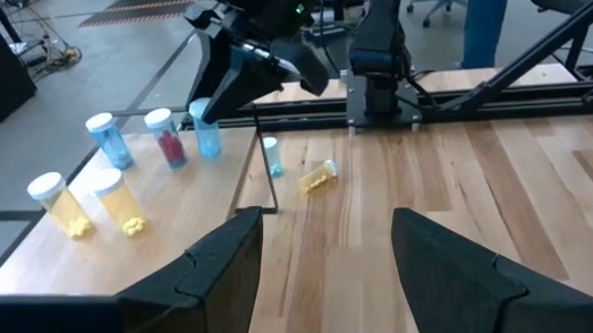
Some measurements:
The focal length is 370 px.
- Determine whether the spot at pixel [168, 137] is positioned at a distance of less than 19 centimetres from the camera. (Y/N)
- N
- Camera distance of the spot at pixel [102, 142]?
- About 38.7 centimetres
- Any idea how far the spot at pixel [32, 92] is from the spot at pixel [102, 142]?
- About 333.2 centimetres
